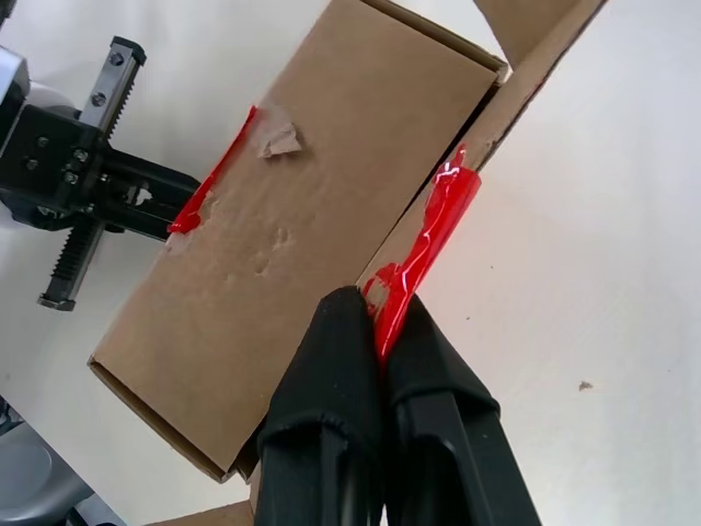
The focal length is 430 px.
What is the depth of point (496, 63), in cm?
11.5
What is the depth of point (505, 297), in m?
0.20
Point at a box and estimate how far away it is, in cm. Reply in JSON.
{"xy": [380, 92], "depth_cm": 12.1}
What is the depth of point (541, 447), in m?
0.19
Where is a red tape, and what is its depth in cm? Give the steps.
Pixel: (456, 183)
Edges: (374, 324), (464, 158)
Span in the image = sqrt((464 - 374)**2 + (324 - 158)**2) = 189 px
Physical span ~ 3.0 cm
Depth = focal length * physical span / span in the image = 430 * 3.0 / 189 = 6.8 cm
